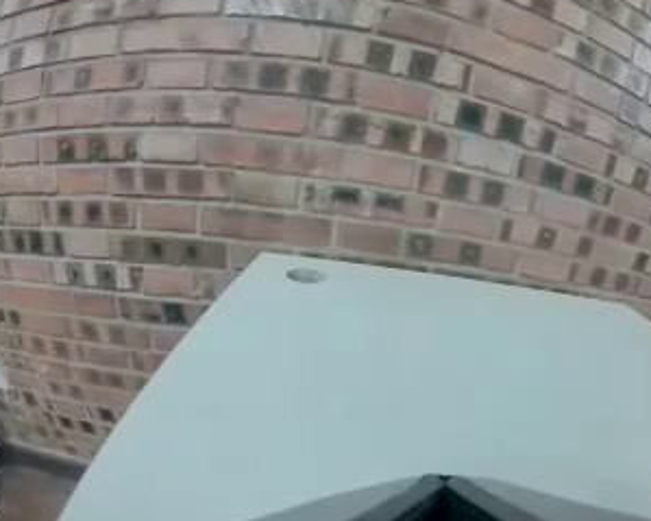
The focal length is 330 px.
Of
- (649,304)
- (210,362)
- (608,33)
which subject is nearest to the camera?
(210,362)

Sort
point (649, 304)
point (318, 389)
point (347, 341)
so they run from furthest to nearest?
point (649, 304)
point (347, 341)
point (318, 389)

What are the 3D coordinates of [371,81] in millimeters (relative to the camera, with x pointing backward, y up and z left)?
(-512, 290, -60)

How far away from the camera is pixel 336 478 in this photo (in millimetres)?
177

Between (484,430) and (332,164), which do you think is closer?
(484,430)

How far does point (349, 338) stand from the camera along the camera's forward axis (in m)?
0.342

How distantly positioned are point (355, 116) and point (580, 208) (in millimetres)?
462

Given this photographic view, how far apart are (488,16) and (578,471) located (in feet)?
2.148

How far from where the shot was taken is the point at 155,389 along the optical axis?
25.1 cm

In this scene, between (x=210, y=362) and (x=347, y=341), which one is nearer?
(x=210, y=362)

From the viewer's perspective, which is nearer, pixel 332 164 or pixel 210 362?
pixel 210 362

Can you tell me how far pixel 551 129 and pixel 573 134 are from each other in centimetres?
4.9

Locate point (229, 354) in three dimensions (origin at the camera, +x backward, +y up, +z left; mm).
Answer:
(-304, -83, 90)

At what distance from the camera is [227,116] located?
55.1 cm

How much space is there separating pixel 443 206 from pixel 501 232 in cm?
12.9

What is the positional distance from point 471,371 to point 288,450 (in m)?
0.194

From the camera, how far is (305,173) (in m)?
0.565

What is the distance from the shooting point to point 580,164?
49.7cm

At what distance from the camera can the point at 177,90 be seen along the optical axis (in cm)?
54.4

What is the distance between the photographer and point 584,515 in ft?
0.162

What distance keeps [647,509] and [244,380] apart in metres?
0.332

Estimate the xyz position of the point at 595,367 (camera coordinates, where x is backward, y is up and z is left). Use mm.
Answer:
(-295, -127, -326)

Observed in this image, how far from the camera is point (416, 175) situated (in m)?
0.546
